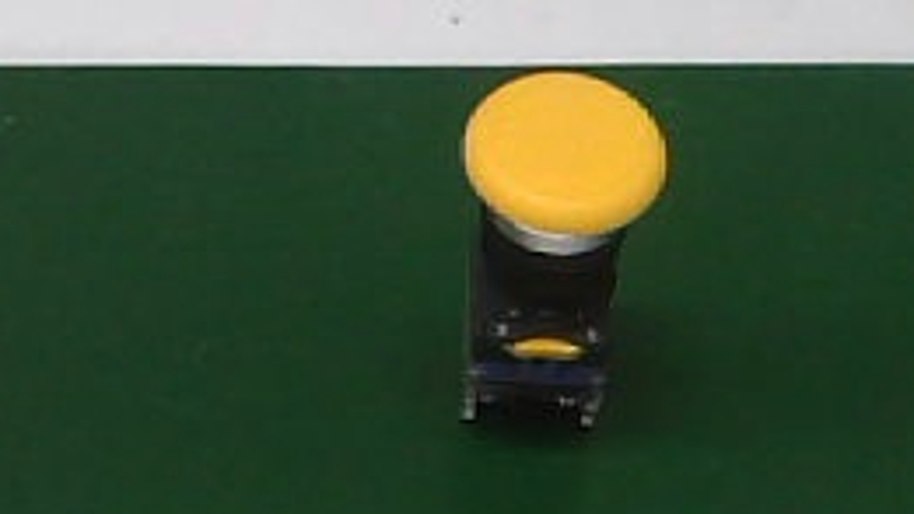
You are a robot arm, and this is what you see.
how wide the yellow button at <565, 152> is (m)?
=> around 0.036 metres
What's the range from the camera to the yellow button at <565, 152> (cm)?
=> around 30.8 centimetres
